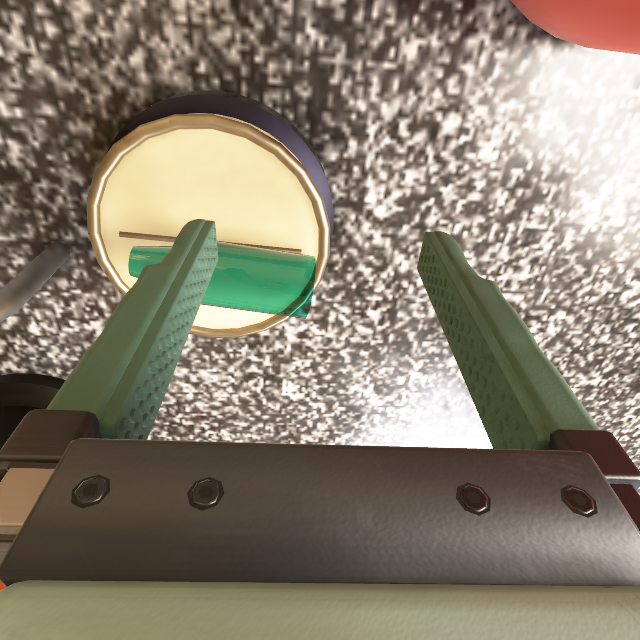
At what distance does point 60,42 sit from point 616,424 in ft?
1.629

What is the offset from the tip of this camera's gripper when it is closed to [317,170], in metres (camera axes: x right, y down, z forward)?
(-0.001, -0.049, 0.054)

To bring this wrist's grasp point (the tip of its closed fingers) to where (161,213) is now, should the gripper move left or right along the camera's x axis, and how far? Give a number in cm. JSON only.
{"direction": "left", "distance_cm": 7.6}

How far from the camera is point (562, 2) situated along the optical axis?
0.157 metres

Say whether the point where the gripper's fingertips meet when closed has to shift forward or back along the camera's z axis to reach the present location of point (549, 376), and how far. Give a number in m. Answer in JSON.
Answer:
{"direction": "back", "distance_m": 0.070}

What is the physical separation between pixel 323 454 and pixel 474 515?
0.022 meters

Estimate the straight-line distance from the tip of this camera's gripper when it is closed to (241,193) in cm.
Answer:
5.8

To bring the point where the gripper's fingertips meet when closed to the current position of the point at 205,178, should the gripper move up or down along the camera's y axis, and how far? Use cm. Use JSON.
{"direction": "up", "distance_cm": 3.6}

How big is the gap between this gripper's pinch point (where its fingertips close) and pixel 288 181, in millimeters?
49

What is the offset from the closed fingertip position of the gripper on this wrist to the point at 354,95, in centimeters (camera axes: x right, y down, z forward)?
(1.8, -8.7, 5.1)

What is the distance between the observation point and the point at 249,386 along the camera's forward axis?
1.081ft

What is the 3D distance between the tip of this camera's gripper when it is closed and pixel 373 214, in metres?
0.101

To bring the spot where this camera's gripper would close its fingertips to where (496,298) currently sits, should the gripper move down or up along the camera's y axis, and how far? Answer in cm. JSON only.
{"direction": "down", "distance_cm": 2.3}

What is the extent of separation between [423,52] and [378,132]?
42mm

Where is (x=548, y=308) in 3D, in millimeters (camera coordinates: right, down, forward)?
(167, -8, 305)

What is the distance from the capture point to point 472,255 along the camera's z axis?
0.903 feet

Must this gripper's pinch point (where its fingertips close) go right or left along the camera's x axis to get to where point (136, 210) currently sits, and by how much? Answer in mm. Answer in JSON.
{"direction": "left", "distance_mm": 88}

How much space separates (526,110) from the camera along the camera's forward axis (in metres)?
0.226

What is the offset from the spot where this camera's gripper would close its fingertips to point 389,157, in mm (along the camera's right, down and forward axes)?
(39, -62, 70)

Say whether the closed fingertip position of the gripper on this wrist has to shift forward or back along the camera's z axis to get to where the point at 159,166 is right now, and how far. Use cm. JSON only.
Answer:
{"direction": "forward", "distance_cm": 2.3}
